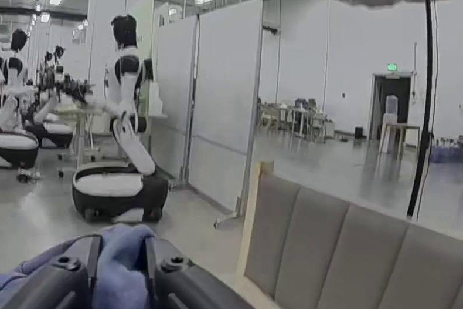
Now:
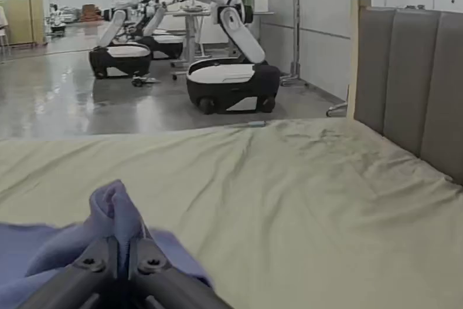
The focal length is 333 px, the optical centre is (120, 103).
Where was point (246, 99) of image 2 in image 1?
[132, 210]
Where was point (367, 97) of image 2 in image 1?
[259, 257]
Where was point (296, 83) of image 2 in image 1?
[184, 188]
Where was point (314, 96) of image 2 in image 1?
[202, 203]
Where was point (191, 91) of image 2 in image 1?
[77, 199]
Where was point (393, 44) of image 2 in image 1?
[294, 217]
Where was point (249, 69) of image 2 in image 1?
[138, 180]
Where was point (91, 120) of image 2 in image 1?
out of view
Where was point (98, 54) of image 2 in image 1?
out of view
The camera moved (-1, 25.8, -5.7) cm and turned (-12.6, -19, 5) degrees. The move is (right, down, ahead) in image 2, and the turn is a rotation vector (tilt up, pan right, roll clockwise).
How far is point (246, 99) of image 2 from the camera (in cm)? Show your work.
Match in image 1: (132, 210)
Lens distortion: too large to triangulate
Depth ≈ 239.1 cm
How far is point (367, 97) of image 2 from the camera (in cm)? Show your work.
Match in image 1: (259, 257)
Lens distortion: too large to triangulate
Depth ≈ 82.0 cm
